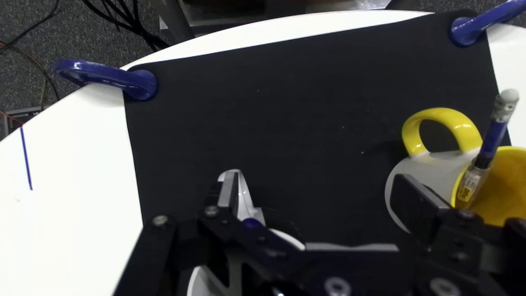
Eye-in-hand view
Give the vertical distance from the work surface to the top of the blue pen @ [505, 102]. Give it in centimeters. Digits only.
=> 15.0
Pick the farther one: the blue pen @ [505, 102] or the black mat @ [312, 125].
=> black mat
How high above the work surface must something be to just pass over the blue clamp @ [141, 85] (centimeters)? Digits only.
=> 3.8
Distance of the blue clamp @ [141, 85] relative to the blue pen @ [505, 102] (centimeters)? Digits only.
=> 26.8
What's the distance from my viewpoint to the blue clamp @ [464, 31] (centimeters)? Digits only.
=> 27.7
